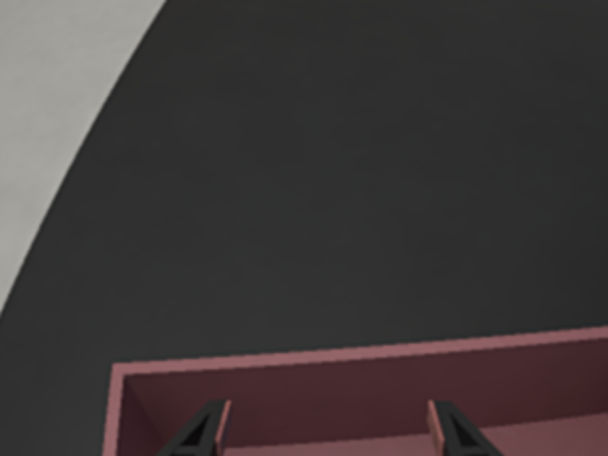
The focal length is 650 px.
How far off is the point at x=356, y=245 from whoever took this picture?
The point at x=356, y=245 appears at a camera distance of 35.5 cm.

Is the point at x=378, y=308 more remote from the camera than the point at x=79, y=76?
no

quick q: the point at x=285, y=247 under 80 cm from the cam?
yes

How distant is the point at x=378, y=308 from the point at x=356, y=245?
Measured in 3D, the distance from the point at x=356, y=245 to the point at x=378, y=308 is 4.4 cm.

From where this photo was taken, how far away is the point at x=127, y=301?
The camera's distance to the point at x=127, y=301 comes out to 33.9 cm.

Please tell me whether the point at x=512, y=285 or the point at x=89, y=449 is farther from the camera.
From the camera's viewpoint, the farther of the point at x=512, y=285 and the point at x=89, y=449 is the point at x=512, y=285.

